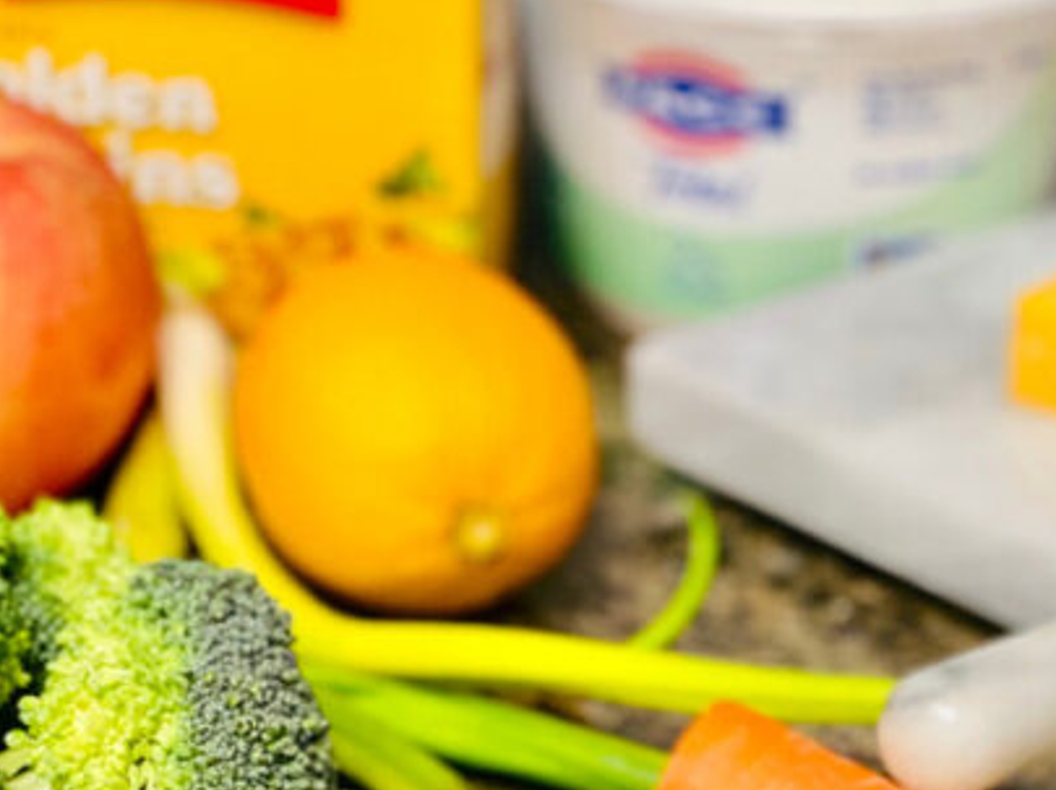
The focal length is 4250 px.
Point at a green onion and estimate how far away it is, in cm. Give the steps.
Pixel: (481, 739)
Edge pixels: (308, 684), (658, 778)
Size in pixels = sqrt((658 - 308)^2 + (778 - 684)^2) = 362 px
True size ≈ 6.5 cm
Distance from the camera = focal length * true size / size in pixels = 4250 * 6.5 / 362 = 76.3 cm
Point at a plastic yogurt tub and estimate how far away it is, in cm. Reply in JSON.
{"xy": [809, 22], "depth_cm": 87.0}
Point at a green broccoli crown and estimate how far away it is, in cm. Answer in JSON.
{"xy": [178, 762], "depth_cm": 69.3}
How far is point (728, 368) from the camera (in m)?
0.869
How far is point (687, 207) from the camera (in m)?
0.909
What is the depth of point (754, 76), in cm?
88.5
